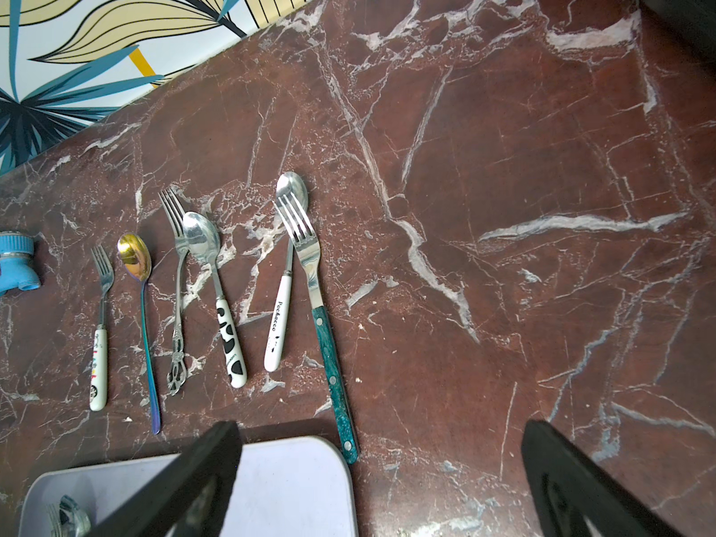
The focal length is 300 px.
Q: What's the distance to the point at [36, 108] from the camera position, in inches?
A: 19.4 in
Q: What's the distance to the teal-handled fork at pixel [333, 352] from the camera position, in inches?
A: 10.0 in
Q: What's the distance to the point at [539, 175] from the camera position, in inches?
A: 8.9 in
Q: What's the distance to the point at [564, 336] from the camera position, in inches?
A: 7.9 in
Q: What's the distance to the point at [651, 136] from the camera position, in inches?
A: 7.9 in
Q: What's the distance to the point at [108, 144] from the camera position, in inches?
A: 18.2 in
